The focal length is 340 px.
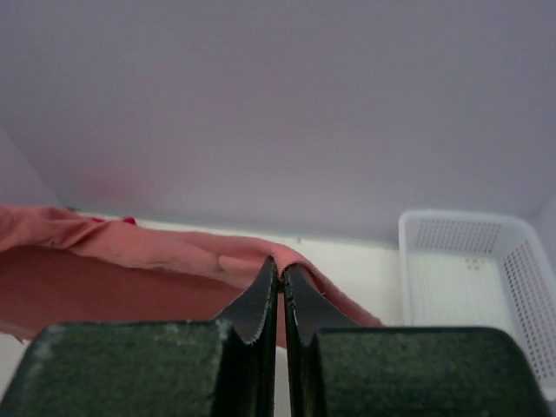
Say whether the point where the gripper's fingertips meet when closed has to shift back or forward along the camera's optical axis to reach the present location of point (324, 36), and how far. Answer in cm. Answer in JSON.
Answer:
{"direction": "forward", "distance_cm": 36.2}

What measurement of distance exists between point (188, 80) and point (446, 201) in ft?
1.819

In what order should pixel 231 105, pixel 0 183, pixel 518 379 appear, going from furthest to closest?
pixel 0 183
pixel 231 105
pixel 518 379

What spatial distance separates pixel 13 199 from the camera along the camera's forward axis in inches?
33.23

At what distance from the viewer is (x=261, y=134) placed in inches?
26.11

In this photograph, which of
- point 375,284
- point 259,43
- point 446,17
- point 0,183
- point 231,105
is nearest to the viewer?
point 446,17

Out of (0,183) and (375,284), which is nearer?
(375,284)

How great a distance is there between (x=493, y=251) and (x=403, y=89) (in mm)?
440

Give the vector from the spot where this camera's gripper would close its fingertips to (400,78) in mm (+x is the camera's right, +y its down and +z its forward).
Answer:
(184, -231, 386)

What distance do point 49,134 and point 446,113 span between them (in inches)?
32.71

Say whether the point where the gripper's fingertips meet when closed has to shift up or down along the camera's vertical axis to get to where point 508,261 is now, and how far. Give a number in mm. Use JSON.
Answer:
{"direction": "down", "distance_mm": 82}

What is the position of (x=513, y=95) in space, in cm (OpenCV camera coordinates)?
(35.4, -18.4, 52.2)

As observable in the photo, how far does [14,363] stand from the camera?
0.700 m

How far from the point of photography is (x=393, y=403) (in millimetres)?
30

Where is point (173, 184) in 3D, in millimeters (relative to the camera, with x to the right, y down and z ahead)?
(-268, -70, 819)

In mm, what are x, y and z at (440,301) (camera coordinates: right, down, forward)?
(321, 182, 703)

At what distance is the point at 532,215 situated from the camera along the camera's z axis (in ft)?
2.255

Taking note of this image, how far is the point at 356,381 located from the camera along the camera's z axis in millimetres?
31

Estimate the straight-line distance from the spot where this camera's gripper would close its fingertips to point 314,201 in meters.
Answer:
0.630

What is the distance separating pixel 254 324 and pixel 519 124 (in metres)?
0.641

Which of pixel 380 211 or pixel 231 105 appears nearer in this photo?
pixel 231 105

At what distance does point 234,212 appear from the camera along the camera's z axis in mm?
854

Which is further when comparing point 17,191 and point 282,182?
point 17,191

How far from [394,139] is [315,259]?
0.331 metres

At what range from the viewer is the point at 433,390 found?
0.030m

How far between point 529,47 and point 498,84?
0.191 ft

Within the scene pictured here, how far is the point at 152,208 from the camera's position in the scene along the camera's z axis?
90.4cm
